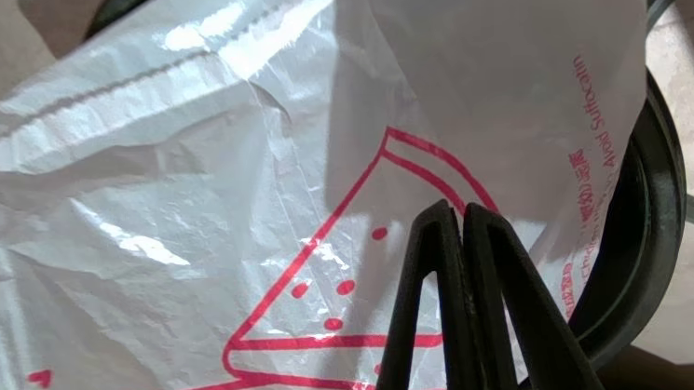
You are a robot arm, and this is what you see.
Please tell me the depth of pixel [23, 20] as seen from the camera. Roughly is fine.
61 cm

Less than 200 cm between the lens and pixel [55, 47]?
Yes

Which is closer to where the photo was taken from, pixel [691, 308] or pixel [16, 62]?
Pixel [691, 308]

